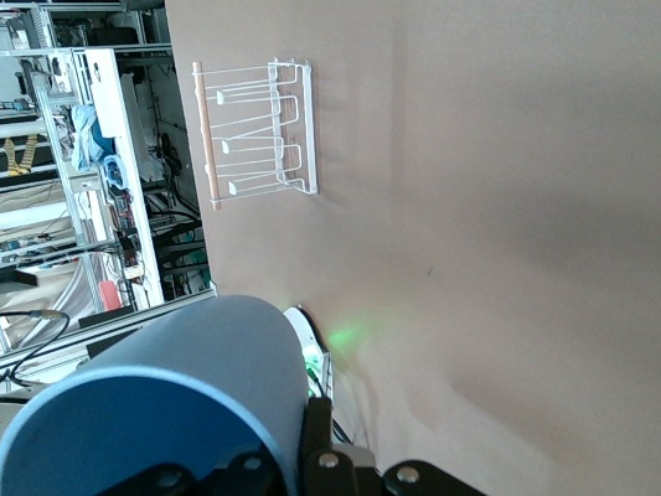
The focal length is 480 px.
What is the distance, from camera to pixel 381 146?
727 mm

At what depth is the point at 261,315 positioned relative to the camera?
17.0 cm

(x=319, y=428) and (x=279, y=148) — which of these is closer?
(x=319, y=428)

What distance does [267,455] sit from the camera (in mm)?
118

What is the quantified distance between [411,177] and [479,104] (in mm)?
159

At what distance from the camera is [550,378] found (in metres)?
0.567

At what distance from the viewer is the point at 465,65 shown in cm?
55.4

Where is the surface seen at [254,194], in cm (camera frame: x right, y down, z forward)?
(-17.9, -12.8, 114.2)

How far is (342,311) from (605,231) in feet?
1.902

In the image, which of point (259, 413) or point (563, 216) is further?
point (563, 216)

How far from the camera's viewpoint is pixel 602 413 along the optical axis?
0.518 metres

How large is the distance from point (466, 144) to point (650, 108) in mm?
209

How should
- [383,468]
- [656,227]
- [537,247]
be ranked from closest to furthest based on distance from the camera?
[656,227], [537,247], [383,468]

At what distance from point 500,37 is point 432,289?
35.3 cm

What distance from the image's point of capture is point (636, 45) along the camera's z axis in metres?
0.400

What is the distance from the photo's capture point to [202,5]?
1.175 metres

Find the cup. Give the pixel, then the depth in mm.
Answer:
(169, 419), 186 mm

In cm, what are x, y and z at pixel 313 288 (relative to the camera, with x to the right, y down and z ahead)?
(-3.8, 8.8, 105.7)
